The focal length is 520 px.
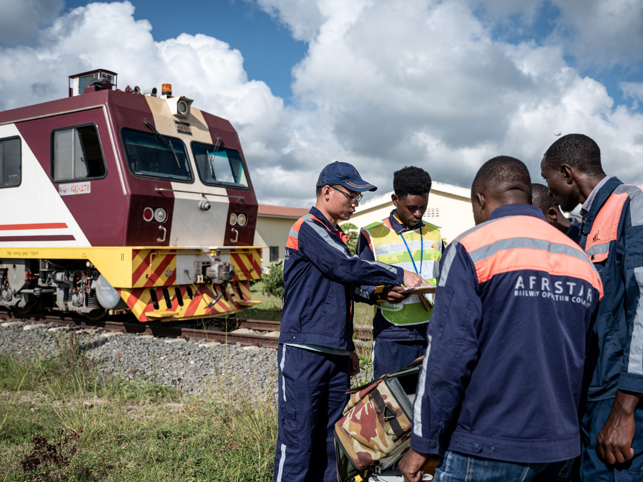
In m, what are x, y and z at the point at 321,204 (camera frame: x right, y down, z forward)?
(0.00, -0.23, 3.27)

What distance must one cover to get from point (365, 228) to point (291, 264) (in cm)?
81

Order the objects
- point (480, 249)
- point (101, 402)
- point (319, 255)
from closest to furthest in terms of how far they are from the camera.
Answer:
point (480, 249) → point (319, 255) → point (101, 402)

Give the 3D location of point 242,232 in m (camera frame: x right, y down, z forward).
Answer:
(-1.43, -0.15, 9.54)

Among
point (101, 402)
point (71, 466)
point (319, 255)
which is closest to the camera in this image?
point (319, 255)

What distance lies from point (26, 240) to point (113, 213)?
223 centimetres

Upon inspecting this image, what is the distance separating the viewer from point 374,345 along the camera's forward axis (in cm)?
348

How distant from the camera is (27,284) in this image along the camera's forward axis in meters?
9.29

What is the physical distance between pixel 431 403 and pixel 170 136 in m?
7.60

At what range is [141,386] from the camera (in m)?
5.65

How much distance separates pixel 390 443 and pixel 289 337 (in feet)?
3.07

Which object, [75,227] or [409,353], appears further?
[75,227]

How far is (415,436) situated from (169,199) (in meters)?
6.99

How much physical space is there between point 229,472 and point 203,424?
949 millimetres

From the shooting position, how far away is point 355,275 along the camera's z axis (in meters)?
2.96

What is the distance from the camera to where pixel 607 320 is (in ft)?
7.28

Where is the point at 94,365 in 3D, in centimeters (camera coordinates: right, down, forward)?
(-285, 157, 660)

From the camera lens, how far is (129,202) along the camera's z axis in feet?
24.8

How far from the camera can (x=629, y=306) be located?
7.11 feet

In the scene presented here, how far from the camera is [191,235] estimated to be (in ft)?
28.3

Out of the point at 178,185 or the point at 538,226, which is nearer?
the point at 538,226

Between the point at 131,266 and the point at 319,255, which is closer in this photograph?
the point at 319,255

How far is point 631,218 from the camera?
2223 mm
